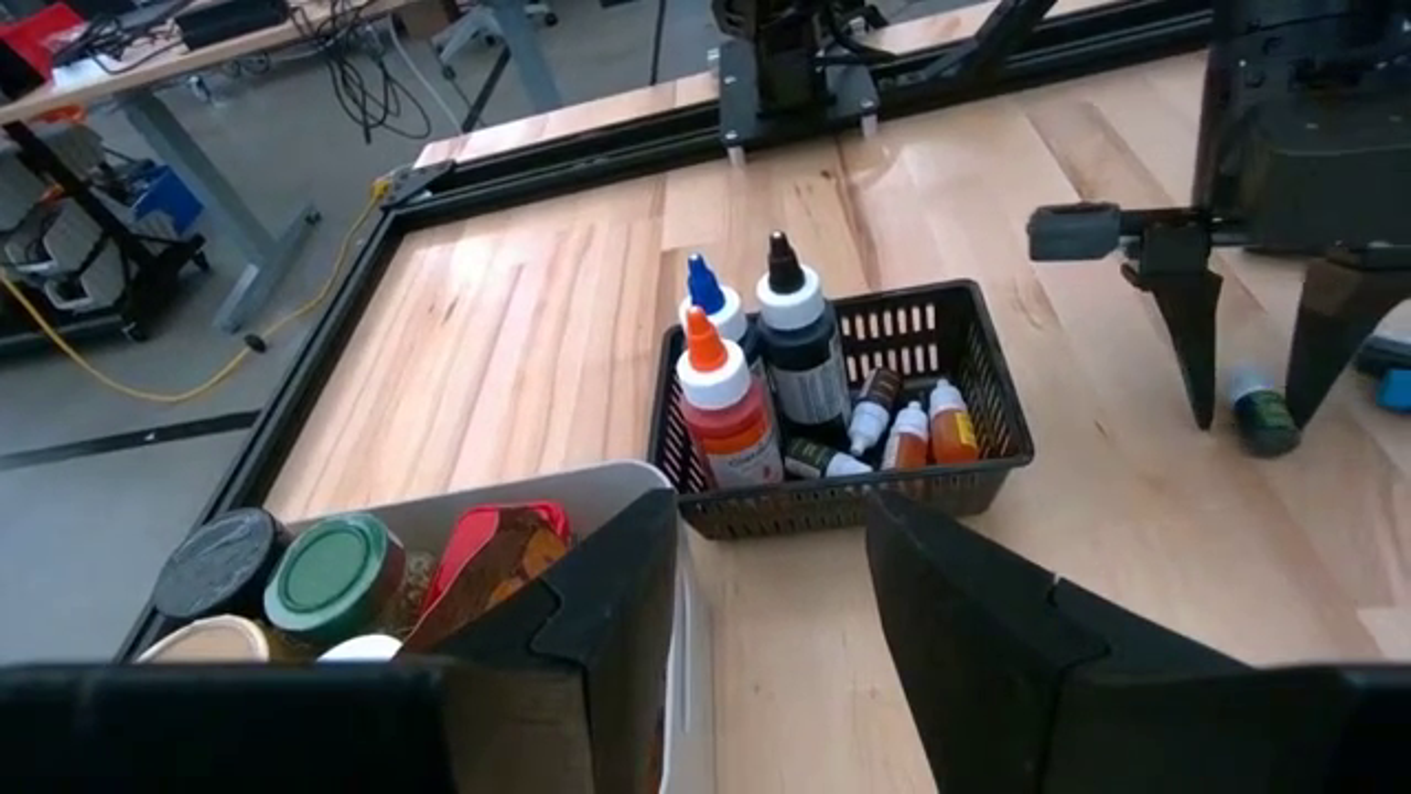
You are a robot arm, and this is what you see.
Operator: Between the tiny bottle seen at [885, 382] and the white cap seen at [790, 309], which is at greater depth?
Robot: tiny bottle
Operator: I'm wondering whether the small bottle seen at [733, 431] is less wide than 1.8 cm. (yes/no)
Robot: No.
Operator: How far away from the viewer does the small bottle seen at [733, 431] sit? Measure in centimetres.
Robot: 28.9
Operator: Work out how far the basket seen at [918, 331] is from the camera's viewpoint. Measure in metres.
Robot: 0.351
